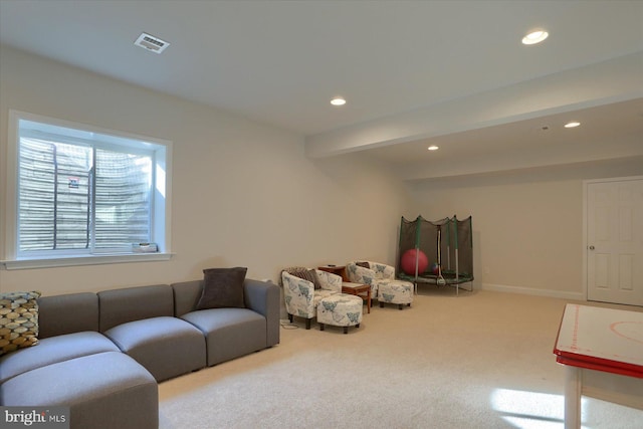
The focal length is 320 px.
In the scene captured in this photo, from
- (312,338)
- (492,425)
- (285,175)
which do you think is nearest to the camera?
(492,425)

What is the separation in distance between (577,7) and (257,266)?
3904 millimetres

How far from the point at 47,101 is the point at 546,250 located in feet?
25.1

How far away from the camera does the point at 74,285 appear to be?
9.53ft

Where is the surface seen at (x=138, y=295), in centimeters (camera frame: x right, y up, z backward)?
(-172, -76, -302)

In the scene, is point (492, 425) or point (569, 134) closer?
point (492, 425)

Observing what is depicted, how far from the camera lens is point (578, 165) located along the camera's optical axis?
5.67 m

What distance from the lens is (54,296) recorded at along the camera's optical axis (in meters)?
2.67

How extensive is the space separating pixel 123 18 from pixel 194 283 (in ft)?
8.00

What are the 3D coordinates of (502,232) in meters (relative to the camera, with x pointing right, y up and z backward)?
(3.74, -0.37, -6.64)

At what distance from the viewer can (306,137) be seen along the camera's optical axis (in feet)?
16.3

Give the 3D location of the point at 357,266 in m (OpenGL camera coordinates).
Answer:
(0.60, -0.88, -5.41)

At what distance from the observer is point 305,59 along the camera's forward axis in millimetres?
2691

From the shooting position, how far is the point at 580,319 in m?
1.82

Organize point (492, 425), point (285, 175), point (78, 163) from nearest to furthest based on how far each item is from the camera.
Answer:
point (492, 425)
point (78, 163)
point (285, 175)

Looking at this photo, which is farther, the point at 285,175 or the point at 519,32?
the point at 285,175

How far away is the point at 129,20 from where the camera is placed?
2191mm

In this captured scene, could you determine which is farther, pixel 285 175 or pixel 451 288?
pixel 451 288

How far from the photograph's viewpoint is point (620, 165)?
5477 mm

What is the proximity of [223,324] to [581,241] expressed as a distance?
20.6 ft

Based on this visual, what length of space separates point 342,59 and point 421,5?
2.65ft

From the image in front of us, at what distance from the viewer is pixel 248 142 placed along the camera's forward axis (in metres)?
4.23

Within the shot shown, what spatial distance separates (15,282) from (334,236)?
3.95 meters
